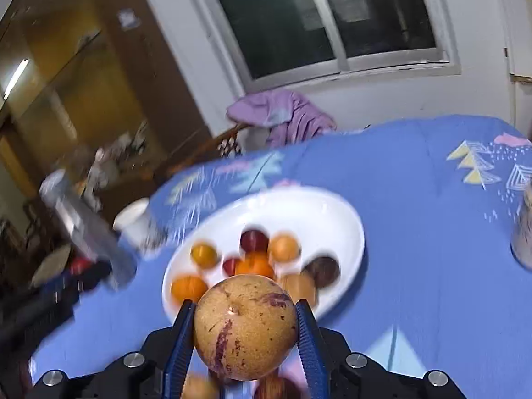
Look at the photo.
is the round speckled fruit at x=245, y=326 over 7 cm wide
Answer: no
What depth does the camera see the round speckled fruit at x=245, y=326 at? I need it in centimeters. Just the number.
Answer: 10.1
